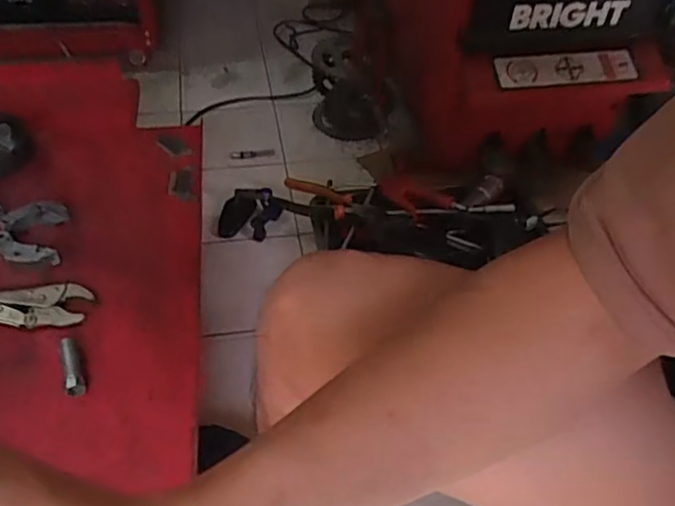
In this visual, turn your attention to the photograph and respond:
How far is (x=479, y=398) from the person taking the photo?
0.895ft

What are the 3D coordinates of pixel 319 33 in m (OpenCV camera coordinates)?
(-0.044, -0.540, 1.575)

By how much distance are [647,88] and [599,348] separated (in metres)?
0.998

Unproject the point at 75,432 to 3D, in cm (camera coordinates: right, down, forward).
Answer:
(-26.8, 18.4, 64.4)

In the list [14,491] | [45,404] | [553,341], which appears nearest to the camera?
[14,491]

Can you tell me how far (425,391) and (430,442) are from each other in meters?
0.021

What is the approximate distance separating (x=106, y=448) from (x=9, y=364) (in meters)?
0.170

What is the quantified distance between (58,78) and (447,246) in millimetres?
685

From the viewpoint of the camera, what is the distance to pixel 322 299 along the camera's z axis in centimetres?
35.7

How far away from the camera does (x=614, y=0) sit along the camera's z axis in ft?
3.518

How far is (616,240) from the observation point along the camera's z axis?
28.8 centimetres

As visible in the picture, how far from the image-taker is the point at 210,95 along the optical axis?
1376 mm

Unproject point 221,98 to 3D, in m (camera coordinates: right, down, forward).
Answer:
(-0.252, -0.334, 1.375)

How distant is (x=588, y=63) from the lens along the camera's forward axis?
1.113m

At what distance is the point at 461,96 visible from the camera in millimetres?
1124

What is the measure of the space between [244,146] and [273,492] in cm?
107.5

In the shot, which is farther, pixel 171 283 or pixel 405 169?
pixel 405 169

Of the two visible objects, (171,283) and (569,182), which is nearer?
(171,283)

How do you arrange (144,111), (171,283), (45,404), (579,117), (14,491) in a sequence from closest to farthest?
(14,491), (45,404), (171,283), (579,117), (144,111)

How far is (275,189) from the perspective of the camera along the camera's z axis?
3.753 ft

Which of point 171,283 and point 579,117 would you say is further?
point 579,117

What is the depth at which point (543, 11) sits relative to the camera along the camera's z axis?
3.467ft

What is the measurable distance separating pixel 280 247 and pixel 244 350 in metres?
0.233
